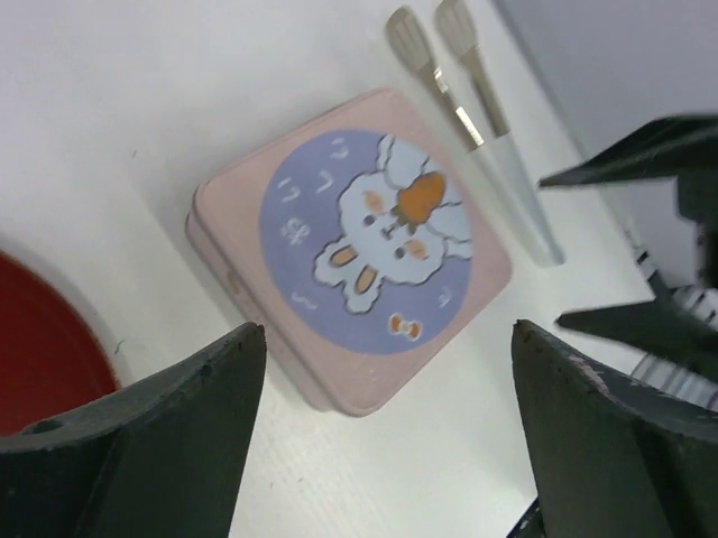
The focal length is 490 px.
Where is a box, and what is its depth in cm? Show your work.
Pixel: (344, 240)
Edges: (277, 140), (433, 356)
Size in pixels = √((433 - 277)² + (356 - 140)²) = 266 px
Actual size ≈ 18.1 cm
Depth = focal length × actual size / size in pixels = 490 × 18.1 / 266 = 33.3 cm
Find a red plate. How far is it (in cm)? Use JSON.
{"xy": [10, 367], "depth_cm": 27.3}
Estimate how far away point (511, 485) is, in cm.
42.7
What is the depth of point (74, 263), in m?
0.301
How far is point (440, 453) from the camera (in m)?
0.400
